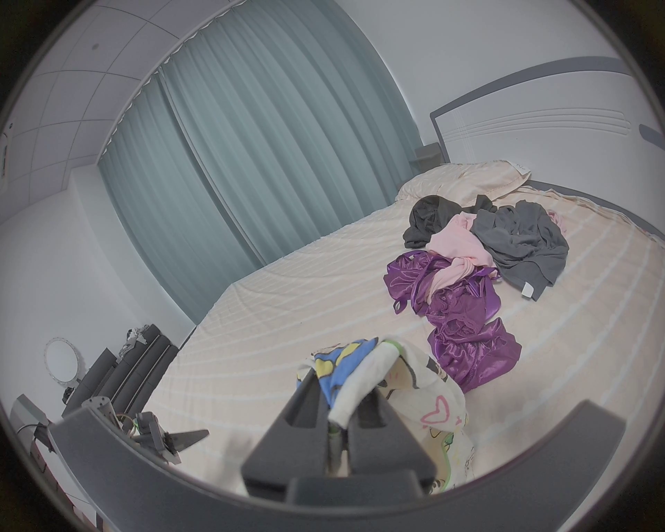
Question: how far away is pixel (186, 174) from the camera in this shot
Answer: Approx. 125.5 centimetres.

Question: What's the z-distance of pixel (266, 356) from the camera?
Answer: Approx. 46.9 centimetres.

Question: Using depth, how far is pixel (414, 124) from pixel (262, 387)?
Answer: Approx. 185.3 centimetres.

